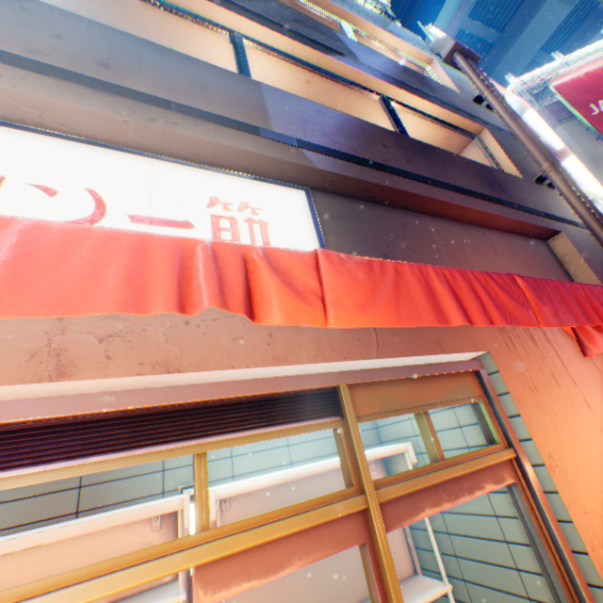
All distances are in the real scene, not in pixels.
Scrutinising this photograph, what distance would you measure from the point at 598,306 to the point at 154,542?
392cm

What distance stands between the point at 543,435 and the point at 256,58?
614 cm

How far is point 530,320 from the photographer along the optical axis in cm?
154

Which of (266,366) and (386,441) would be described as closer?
(266,366)

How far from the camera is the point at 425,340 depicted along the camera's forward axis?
2.59m

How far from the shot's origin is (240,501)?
3.07 metres

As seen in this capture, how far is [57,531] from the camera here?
6.89ft

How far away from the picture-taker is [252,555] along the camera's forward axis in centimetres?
156

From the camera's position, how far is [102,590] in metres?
1.26

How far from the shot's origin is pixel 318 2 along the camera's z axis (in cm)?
662

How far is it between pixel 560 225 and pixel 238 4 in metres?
6.60

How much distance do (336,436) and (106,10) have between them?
19.3 ft

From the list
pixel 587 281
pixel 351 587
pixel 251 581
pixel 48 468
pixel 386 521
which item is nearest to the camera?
pixel 48 468

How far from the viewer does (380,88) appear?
5.55 m

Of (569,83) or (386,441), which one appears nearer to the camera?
(386,441)

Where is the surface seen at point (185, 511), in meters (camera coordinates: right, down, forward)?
(-0.94, 1.69, 2.42)

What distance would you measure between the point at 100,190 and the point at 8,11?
179 cm

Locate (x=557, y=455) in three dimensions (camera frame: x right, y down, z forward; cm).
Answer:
(217, 131, 256)

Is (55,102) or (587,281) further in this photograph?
(587,281)

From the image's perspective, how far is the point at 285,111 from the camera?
3.53 m

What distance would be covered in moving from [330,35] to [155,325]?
647 cm

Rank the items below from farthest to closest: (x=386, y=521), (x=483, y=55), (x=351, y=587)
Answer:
(x=483, y=55) → (x=351, y=587) → (x=386, y=521)

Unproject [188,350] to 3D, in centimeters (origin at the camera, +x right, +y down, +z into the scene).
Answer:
(-65, 28, 173)
